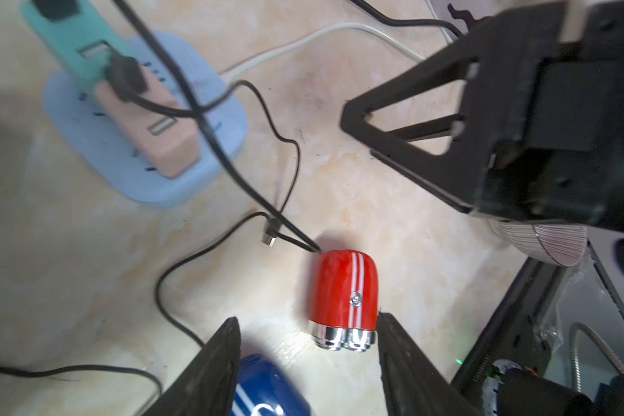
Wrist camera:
<question>Answer with one object name: which is closer to the gripper's fingertips, the loose plug at (269, 238) or the blue shaver at (266, 389)?</question>
<answer>The blue shaver</answer>
<question>To land on the red shaver at (344, 299), should the blue shaver at (266, 389) move up or down on screen?</question>
<answer>Up</answer>
<question>Hey, if I nudge the gripper 12 centimetres forward, are the fingertips going to end up past the red shaver at (344, 299)? Write 1 for yes and 0 for no.</question>
<answer>1</answer>
<question>Moving right, would the red shaver at (344, 299) be retreating from the gripper? Write 1 for yes and 0 for no.</question>
<answer>1</answer>
